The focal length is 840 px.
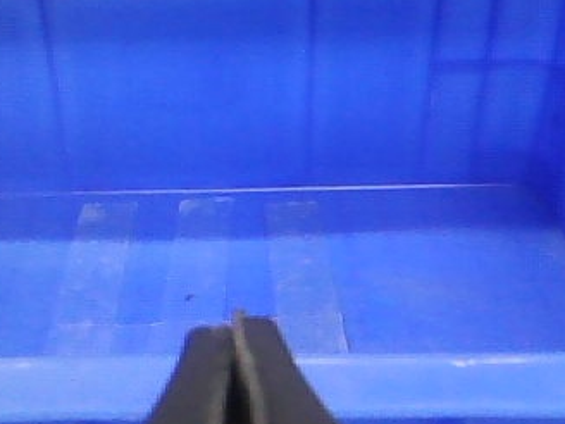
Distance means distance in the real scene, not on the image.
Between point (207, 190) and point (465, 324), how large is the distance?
0.529 ft

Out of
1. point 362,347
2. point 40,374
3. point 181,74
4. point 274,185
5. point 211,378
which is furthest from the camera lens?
point 274,185

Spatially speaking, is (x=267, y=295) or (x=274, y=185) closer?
(x=267, y=295)

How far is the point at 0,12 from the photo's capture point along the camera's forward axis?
409mm

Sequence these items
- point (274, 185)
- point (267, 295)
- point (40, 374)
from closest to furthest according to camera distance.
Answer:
1. point (40, 374)
2. point (267, 295)
3. point (274, 185)

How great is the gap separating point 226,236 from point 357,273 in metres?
0.071

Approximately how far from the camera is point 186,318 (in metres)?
0.391

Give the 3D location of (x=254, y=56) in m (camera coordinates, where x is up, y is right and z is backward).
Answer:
(0.080, -0.014, -0.428)

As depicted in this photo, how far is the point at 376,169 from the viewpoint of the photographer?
18.48 inches

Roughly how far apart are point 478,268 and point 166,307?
15.2 cm

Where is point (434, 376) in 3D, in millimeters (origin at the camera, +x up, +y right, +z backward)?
(-28, 26, -150)

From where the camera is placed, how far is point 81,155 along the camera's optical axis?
45.6 cm

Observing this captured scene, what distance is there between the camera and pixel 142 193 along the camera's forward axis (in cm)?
46.9

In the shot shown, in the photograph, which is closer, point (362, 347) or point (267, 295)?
point (362, 347)

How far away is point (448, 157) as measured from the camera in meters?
0.467

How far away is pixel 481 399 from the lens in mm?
145

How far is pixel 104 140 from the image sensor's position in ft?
1.481

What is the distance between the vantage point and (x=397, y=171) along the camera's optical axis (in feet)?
1.544

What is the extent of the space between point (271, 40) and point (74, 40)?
0.100 meters

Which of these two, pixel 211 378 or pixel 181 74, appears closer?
pixel 211 378

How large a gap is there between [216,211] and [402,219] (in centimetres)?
9.9

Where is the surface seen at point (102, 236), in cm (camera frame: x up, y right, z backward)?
(-1.3, -9.4, -43.9)
